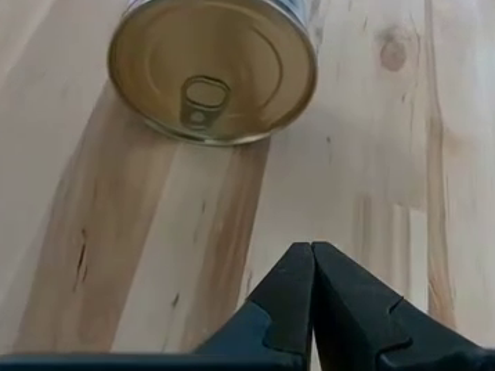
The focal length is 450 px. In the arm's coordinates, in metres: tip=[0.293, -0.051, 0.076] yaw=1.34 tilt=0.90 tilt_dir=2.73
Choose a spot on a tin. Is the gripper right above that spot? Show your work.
Tin: at (210, 50)
Where the gripper would land: (251, 340)
Offset right in the picture ~ -0.030 m
Offset up in the picture ~ 0.098 m
Picture right, in the arm's axes = (cos(yaw), sin(yaw)) = (cos(1.34), sin(1.34)) = (0.229, 0.973)
Picture up, in the arm's axes = (-sin(yaw), cos(yaw)) = (-0.973, 0.229)
Move = offset right * picture right + offset up * picture up = -0.030 * (0.229, 0.973) + 0.098 * (-0.973, 0.229) = (-0.102, -0.007) m
Goal = tip + move = (0.293, -0.051) + (-0.102, -0.007) = (0.191, -0.058) m
Length of the move = sqrt((-0.102)**2 + (-0.007)**2) = 0.102 m
Lined up (within 0.02 m)? 0.102 >= 0.02, so no
